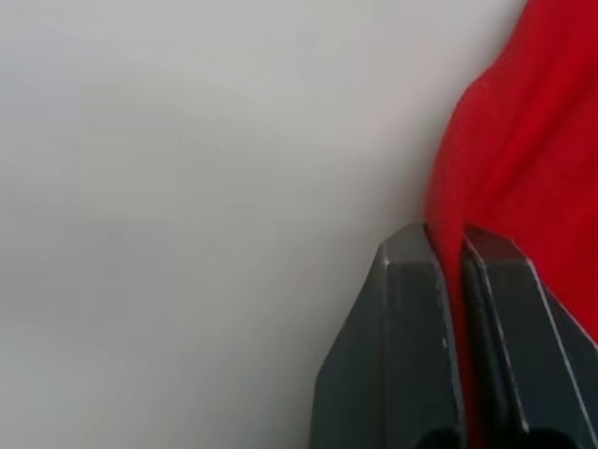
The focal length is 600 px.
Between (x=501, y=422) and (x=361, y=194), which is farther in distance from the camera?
(x=361, y=194)

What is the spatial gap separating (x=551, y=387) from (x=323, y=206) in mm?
61

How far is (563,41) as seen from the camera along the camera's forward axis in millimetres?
120

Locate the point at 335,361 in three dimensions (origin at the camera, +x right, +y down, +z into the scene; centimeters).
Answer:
(0.4, 1.5, 6.8)

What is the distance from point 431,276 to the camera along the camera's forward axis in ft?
0.227

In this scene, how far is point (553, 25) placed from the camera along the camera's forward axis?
0.403 feet

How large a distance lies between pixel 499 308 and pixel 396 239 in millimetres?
19

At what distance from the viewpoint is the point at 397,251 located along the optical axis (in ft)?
0.248

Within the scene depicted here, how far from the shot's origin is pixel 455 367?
61 millimetres

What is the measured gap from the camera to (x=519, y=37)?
123 millimetres

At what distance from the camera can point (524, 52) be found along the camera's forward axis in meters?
0.117

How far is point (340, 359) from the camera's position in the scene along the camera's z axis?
0.068 metres

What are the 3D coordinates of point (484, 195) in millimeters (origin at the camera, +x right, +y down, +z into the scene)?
(31, -5, 96)

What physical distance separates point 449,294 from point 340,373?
0.017 meters

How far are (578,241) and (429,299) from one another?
49 mm

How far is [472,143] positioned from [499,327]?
1.69 inches

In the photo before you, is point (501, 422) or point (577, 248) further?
point (577, 248)

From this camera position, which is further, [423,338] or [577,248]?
[577,248]

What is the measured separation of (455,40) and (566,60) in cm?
2.8

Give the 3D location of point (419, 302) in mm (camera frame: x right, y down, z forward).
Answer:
(13, 9, 66)

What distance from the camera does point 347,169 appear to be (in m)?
0.117
